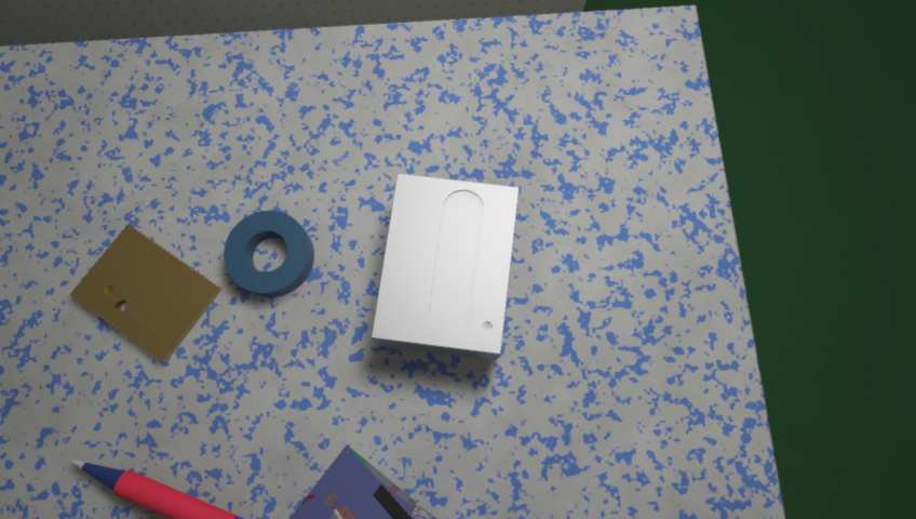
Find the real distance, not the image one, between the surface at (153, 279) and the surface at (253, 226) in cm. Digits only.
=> 8.7
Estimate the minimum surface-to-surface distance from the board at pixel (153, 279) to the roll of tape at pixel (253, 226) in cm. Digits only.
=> 1.4
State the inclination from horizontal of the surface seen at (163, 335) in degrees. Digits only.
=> 0
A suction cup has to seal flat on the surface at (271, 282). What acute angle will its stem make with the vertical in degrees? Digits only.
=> 0
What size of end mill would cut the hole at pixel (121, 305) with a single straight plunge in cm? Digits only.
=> 0.9
